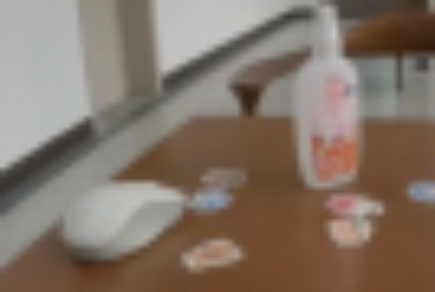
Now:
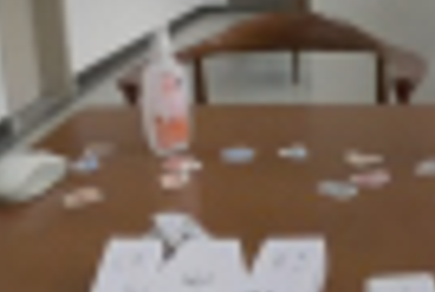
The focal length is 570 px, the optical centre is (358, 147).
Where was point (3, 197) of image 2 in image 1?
[91, 252]
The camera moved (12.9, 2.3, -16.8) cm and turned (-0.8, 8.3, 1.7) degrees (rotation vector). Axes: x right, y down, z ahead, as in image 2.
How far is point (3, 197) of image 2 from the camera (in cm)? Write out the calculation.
In image 1: (91, 252)
Lens distortion: too large to triangulate
Depth by eye ≈ 50.2 cm
